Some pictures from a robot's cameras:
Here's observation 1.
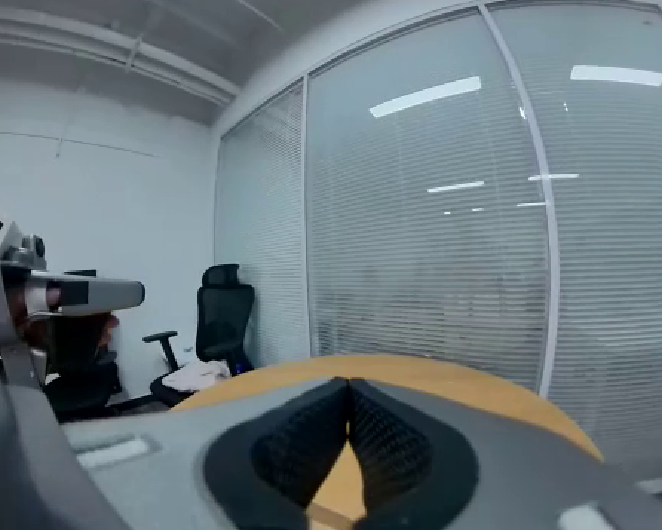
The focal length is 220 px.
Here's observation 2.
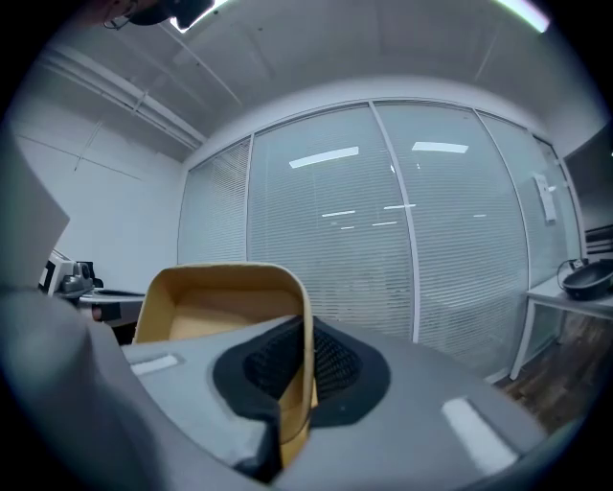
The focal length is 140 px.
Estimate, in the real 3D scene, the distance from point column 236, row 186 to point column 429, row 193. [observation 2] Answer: 1.47 m
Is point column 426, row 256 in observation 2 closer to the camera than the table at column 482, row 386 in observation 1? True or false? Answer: false
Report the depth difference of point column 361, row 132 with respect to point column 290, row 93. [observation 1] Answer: -0.32 m
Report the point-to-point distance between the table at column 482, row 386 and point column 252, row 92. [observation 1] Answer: 2.43 m
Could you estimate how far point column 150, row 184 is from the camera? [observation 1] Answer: 1.62 m
